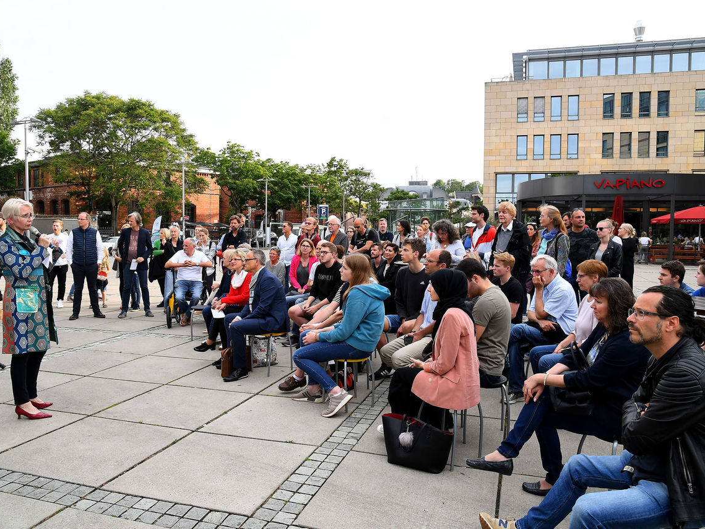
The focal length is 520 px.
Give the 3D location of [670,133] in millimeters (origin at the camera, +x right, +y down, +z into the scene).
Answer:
(24899, -10267, 40578)

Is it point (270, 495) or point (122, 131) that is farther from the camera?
point (122, 131)

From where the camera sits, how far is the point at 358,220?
11243 mm

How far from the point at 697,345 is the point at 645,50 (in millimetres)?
47734

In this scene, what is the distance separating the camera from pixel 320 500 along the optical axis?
11.5ft

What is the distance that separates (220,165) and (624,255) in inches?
2063

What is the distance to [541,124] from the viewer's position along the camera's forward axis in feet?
139

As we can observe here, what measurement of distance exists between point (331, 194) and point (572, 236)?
51.5 m

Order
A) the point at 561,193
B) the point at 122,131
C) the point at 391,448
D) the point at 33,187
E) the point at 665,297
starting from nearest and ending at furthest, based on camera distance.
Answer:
1. the point at 665,297
2. the point at 391,448
3. the point at 561,193
4. the point at 122,131
5. the point at 33,187

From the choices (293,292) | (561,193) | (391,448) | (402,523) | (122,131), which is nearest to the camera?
(402,523)

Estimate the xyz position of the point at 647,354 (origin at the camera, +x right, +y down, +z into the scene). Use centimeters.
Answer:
(191, 58, 335)

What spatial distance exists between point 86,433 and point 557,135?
44.0 metres

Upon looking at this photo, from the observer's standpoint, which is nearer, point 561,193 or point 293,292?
point 293,292

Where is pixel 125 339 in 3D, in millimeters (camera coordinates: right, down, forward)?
(-3754, 1243, 8507)

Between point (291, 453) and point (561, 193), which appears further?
point (561, 193)

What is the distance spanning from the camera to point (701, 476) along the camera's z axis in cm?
224

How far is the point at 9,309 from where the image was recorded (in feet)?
15.7

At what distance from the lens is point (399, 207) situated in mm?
43049

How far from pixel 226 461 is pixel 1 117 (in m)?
63.7

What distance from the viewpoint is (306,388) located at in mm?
5599

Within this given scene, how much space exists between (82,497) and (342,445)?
1969 millimetres

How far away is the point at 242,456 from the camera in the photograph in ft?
13.6

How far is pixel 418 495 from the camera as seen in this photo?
3.54 metres
